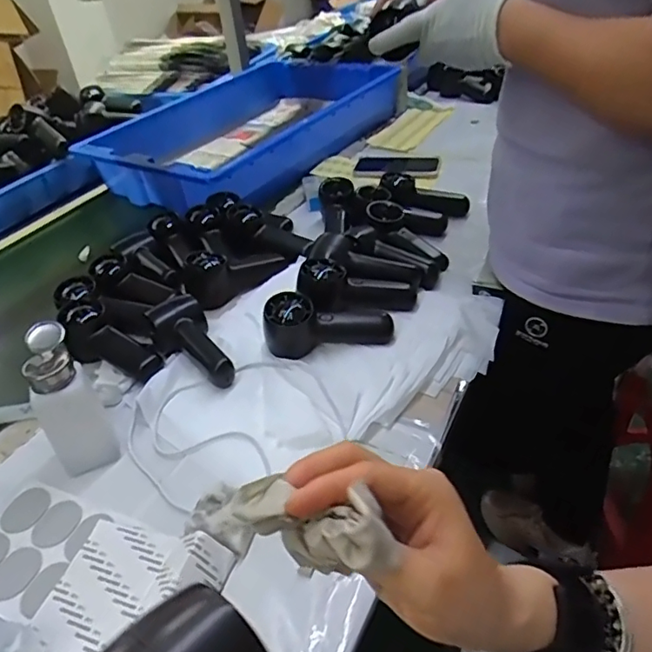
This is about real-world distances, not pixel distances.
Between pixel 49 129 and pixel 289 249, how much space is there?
76.0 cm

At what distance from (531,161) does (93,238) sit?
1.009 metres

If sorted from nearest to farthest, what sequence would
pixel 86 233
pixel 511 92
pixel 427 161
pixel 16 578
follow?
pixel 16 578 → pixel 511 92 → pixel 427 161 → pixel 86 233

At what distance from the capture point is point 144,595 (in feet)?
1.442

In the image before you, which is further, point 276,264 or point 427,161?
point 427,161

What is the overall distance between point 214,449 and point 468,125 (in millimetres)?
1220

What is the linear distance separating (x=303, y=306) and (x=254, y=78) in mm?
1169

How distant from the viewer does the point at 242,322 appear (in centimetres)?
71.3

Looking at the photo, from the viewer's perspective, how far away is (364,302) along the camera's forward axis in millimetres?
672

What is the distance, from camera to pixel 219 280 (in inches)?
30.07

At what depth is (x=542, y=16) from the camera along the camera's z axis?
21.88 inches

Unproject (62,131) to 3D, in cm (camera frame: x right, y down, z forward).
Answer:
(-62.4, -45.9, 128.1)

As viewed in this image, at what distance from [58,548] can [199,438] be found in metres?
0.158

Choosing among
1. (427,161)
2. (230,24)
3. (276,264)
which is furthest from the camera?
(230,24)

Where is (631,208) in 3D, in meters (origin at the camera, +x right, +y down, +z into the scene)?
(0.322, -0.124, 0.571)

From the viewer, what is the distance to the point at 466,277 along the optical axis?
779 millimetres

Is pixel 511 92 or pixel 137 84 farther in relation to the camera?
pixel 137 84

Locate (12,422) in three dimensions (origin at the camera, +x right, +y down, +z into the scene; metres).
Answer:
(-0.363, 0.112, 0.628)

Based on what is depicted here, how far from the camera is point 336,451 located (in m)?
0.259

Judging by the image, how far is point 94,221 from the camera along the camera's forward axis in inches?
49.24

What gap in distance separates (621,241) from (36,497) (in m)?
0.669

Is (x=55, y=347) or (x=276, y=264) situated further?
(x=276, y=264)

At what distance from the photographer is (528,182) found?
0.647 meters
